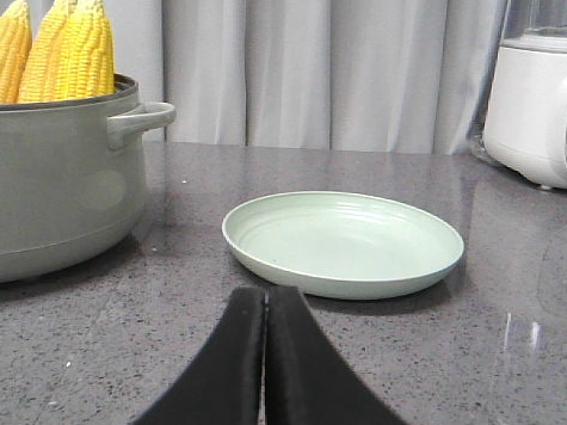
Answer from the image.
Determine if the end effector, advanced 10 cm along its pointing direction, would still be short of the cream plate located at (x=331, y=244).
yes

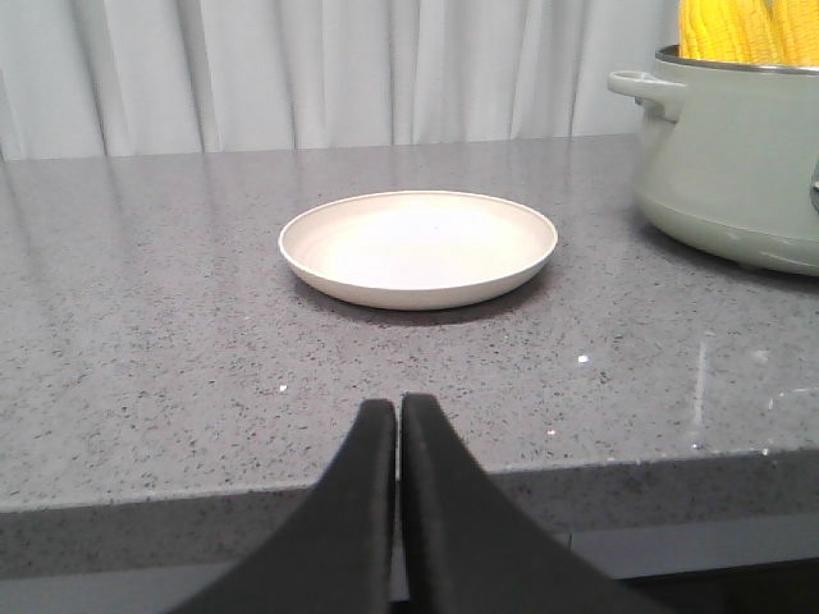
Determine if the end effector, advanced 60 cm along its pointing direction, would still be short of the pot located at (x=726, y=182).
no

